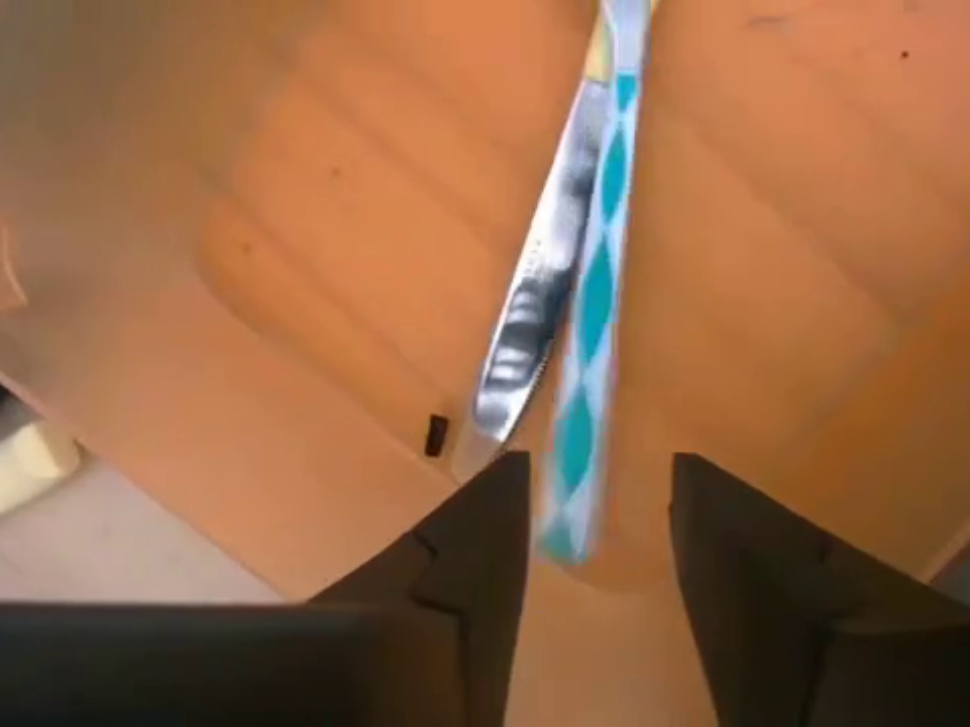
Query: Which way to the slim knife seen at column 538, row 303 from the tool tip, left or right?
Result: Left, that's it.
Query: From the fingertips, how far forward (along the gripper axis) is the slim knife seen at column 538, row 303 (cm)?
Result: 7.0 centimeters from the fingertips.
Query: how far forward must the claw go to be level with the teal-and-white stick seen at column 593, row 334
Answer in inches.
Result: The teal-and-white stick seen at column 593, row 334: 2.5 inches.
